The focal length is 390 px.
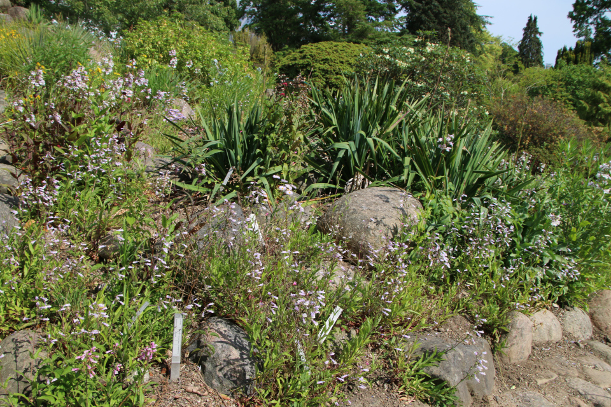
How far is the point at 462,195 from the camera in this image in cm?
405

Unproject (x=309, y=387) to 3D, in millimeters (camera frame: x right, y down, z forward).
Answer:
(24, 1066, 2277)

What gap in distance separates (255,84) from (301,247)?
6493 mm

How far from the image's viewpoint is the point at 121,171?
11.2 feet

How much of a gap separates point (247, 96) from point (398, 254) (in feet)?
15.7

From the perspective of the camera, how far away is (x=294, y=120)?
179 inches

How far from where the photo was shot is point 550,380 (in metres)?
3.18

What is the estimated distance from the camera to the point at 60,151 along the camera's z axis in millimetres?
3320

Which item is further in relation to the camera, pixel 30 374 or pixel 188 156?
pixel 188 156

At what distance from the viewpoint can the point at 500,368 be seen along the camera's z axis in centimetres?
313

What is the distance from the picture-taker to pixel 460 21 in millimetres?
26047

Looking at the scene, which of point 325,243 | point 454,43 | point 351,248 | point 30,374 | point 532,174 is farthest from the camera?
point 454,43

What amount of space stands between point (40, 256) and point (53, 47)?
4.46 meters

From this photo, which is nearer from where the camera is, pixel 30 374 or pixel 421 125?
pixel 30 374

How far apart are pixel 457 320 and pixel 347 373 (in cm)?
131

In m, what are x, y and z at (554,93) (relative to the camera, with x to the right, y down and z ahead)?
(10.75, -4.78, 17.03)

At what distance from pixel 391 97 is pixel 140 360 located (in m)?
4.13

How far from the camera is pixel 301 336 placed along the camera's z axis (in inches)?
90.5

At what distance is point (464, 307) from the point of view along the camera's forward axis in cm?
344

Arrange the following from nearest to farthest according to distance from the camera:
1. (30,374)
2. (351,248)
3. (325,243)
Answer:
(30,374), (325,243), (351,248)

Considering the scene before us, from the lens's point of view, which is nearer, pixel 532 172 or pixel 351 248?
pixel 351 248

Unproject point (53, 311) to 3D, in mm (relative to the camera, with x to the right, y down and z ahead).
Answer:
(-1521, 652, 2379)

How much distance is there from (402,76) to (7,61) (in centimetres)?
757
